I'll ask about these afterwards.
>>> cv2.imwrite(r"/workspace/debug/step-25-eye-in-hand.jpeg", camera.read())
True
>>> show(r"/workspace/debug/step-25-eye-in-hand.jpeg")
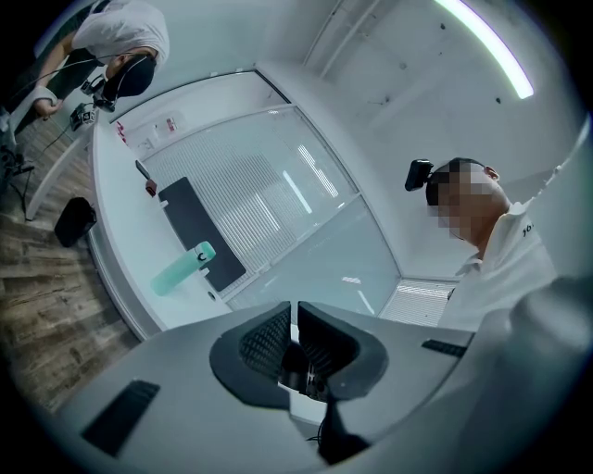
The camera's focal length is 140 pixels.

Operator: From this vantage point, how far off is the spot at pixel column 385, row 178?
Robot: Somewhere near 5 feet.
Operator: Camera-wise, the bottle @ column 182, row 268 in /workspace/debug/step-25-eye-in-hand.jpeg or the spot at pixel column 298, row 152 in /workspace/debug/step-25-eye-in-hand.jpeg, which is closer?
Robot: I'd say the bottle @ column 182, row 268 in /workspace/debug/step-25-eye-in-hand.jpeg.
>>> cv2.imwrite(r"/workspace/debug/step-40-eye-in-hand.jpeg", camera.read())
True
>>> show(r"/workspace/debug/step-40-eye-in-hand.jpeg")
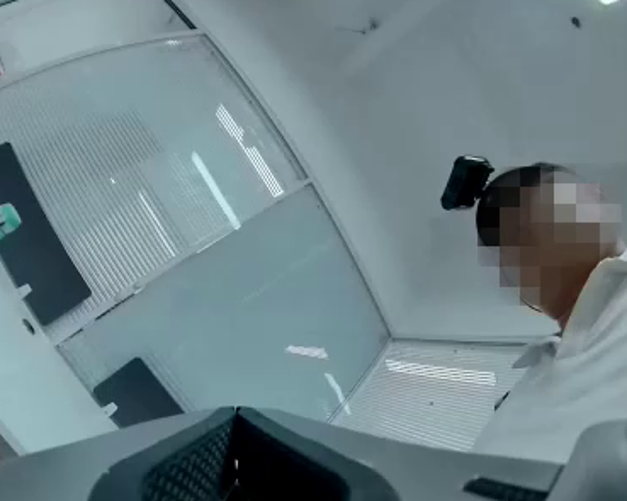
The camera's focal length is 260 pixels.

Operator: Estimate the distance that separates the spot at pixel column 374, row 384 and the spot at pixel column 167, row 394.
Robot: My estimate is 4 feet.
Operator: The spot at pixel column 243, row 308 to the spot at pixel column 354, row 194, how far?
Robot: Looks like 4 feet.
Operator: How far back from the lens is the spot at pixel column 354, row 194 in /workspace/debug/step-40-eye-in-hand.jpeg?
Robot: Approximately 6 feet.
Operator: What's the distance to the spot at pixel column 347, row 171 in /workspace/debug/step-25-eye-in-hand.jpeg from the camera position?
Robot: 5 feet, roughly.
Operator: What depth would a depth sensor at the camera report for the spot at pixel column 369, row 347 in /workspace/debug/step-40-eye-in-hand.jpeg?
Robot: Roughly 6 feet.
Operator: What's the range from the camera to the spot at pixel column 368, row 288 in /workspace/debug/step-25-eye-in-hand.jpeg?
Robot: 4 feet.
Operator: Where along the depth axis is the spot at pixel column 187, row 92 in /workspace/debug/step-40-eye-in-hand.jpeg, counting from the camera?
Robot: It's roughly 4 feet from the lens.
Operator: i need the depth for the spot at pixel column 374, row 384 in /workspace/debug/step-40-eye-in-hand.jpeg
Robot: It's 5 feet away.
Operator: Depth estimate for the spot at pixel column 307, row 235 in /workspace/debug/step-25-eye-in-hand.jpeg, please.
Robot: 4 feet.
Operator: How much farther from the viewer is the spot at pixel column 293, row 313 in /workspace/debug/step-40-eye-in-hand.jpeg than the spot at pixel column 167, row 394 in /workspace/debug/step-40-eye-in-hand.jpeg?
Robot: Roughly 2 feet.
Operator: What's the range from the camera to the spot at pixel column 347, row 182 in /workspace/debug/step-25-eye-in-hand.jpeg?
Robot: Somewhere near 5 feet.
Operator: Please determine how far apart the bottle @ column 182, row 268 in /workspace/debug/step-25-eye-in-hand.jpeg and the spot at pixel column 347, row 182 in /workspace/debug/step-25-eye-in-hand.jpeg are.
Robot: Around 5 feet.
